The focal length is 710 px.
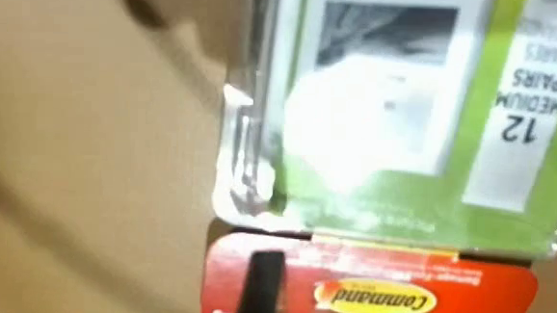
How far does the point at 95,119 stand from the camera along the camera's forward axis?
0.640 ft

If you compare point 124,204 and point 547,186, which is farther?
point 124,204

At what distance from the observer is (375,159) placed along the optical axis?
17.2cm

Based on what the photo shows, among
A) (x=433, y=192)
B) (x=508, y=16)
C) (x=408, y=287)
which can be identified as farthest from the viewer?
(x=408, y=287)

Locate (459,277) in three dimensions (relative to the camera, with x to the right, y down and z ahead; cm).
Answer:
(5.4, 3.6, 20.5)

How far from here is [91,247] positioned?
221mm

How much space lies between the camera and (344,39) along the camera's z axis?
15.7 centimetres

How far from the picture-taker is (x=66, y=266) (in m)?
0.226

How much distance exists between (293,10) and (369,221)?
0.192 feet

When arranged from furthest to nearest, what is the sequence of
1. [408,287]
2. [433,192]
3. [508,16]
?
[408,287], [433,192], [508,16]

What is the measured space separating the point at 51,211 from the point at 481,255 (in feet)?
0.415

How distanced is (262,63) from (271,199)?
3.6 centimetres

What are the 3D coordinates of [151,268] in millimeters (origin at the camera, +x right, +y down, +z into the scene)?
(-40, 36, 228)

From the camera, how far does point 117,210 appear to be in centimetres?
21.3

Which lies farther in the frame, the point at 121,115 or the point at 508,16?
the point at 121,115

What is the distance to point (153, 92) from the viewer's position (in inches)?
7.43

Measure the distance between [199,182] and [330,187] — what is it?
0.148 ft

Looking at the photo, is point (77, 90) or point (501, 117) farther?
point (77, 90)

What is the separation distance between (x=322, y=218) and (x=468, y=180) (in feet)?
0.127

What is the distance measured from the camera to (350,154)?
0.565 ft

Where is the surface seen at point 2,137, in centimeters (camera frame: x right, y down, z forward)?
(-7.3, -0.5, 20.0)

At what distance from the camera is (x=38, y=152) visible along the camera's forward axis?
202 mm

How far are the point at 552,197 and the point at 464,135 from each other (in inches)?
1.21
